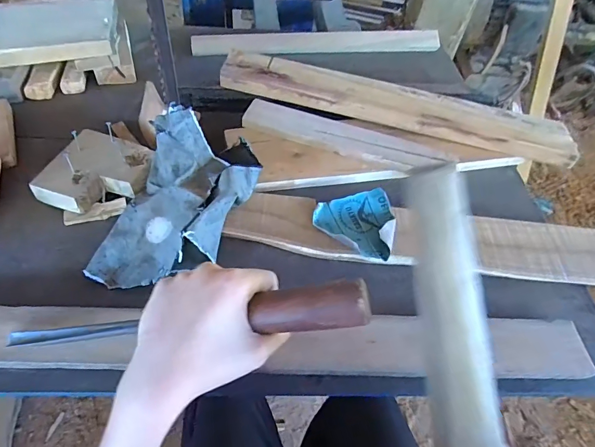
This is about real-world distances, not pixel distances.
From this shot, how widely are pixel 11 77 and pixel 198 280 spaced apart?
1.540 ft

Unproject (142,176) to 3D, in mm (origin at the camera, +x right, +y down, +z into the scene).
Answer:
(-175, -53, 416)

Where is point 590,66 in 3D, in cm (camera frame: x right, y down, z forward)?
(122.5, -66.6, 180.4)

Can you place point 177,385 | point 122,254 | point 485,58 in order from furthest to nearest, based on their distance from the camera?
point 485,58
point 122,254
point 177,385

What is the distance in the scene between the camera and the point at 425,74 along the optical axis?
68.1 cm

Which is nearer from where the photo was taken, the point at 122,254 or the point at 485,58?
the point at 122,254

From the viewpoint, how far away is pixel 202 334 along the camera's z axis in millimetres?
230

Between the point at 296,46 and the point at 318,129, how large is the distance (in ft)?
0.813

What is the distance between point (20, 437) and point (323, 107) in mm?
1025

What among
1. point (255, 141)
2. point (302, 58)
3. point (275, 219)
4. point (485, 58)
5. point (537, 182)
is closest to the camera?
point (275, 219)

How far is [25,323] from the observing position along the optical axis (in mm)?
314

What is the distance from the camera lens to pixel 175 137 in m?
0.414

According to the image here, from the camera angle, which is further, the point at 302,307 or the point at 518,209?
the point at 518,209

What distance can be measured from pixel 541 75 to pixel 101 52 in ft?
3.877

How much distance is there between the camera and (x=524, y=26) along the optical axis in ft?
4.234

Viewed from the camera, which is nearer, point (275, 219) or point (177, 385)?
point (177, 385)

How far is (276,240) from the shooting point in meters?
0.413

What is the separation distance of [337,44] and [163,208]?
473 millimetres

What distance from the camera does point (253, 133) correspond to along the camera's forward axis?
50.6 centimetres

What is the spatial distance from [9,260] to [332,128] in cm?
40.1

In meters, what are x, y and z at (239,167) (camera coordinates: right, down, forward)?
(-0.065, -0.060, 0.414)

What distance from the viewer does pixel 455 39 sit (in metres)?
1.244

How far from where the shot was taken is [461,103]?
55.9 cm
